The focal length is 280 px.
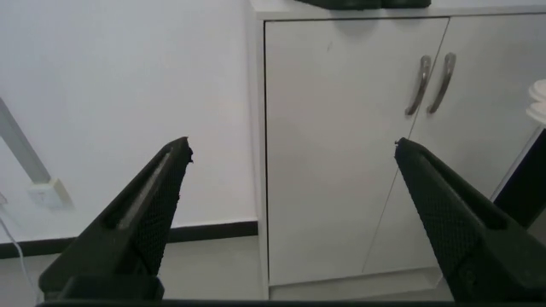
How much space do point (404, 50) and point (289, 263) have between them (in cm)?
46.7

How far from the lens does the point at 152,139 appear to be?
2.183 feet

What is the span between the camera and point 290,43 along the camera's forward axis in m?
0.322

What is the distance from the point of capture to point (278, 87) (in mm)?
351

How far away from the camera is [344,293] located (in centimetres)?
75.8

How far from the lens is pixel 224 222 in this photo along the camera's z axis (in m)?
0.853

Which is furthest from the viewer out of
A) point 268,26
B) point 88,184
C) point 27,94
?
point 88,184

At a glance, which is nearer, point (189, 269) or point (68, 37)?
point (68, 37)

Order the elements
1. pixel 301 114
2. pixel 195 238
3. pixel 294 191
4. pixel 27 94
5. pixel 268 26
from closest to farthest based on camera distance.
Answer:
pixel 268 26 → pixel 301 114 → pixel 294 191 → pixel 27 94 → pixel 195 238

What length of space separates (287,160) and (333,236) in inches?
9.35

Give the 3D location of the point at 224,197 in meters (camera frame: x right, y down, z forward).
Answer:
(-0.132, 0.118, 0.798)

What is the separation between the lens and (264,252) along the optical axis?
562mm

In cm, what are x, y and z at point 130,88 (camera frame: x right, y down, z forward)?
(-30.0, -14.7, 59.3)

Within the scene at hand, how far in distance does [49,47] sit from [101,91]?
0.370 ft

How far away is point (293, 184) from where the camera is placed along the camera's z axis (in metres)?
0.457

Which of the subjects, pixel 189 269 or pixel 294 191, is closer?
pixel 294 191

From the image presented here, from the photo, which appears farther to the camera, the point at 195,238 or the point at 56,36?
the point at 195,238

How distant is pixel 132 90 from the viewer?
0.596 metres

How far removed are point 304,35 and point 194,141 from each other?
1.441 feet

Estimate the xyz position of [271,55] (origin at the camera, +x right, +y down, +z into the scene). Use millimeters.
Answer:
(1, -119, 327)

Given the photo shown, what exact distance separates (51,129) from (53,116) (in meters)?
0.036

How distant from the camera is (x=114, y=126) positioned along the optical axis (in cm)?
63.5

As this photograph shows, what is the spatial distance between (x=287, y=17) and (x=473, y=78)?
287 millimetres
